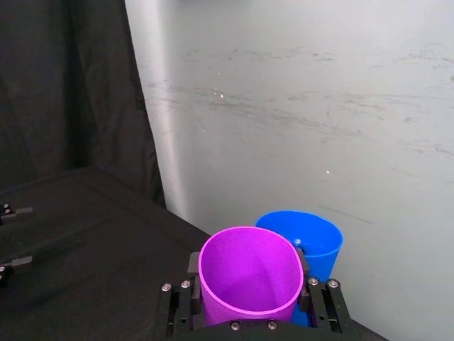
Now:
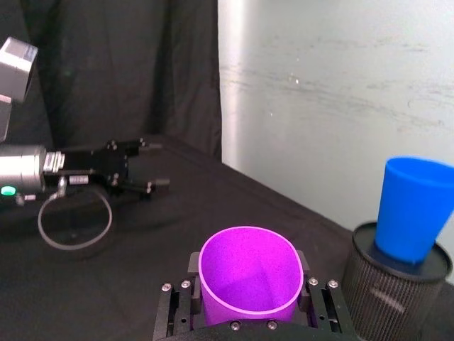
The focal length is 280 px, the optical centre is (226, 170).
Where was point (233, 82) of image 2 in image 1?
[163, 99]
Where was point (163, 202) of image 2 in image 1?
[61, 262]
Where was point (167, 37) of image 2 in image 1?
[74, 61]
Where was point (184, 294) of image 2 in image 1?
on the gripper
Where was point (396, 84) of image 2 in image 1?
[314, 95]
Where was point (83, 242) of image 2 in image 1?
out of view
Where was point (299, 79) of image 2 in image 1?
[224, 93]
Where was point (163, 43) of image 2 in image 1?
[70, 69]
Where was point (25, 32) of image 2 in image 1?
out of view
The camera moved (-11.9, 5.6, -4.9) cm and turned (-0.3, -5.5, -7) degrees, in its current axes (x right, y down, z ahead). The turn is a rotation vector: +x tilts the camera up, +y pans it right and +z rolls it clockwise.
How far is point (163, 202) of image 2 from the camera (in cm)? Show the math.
Match in image 1: (61, 262)
Lens distortion: small
Without the rotation = (61, 262) rotated by (0.3, 5.5, 7) degrees = (86, 238)
Disparity in x = 86 - 163 = -77 px
Pixels from centre = 86 - 226 = -140 px
Depth = (focal length * move right - pixels from centre * move ahead) / disparity = (280 * (-11.9) - (-140) * (-4.9)) / (-77) = (-3332 - 686) / (-77) = -4018 / (-77) = 52.2 cm
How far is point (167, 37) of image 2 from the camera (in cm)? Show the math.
Match in image 1: (74, 61)
Lens distortion: small
Without the rotation = (74, 61) rotated by (0.3, 5.5, 7) degrees = (120, 49)
Disparity in x = 120 - 167 = -47 px
Pixels from centre = 120 - 226 = -106 px
Depth = (focal length * move right - pixels from centre * move ahead) / disparity = (280 * (-11.9) - (-106) * (-4.9)) / (-47) = (-3332 - 519.4) / (-47) = -3851.4 / (-47) = 81.9 cm
